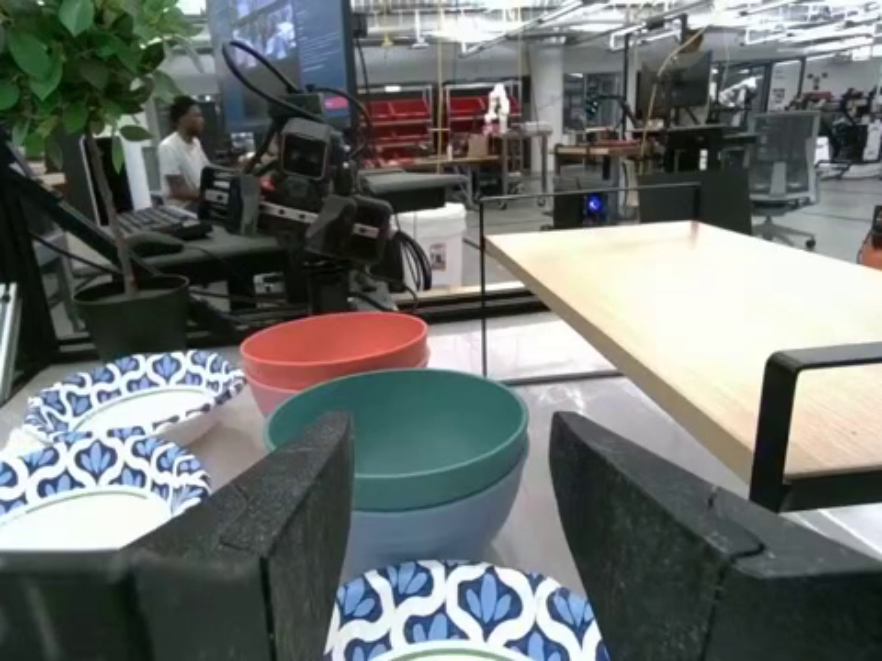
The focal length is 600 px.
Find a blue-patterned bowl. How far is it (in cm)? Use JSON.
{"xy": [157, 393], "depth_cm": 56.2}
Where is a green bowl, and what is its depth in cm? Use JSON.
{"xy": [438, 419], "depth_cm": 40.1}
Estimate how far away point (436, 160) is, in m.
3.58
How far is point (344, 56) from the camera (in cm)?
97.2
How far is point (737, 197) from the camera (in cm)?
235.6
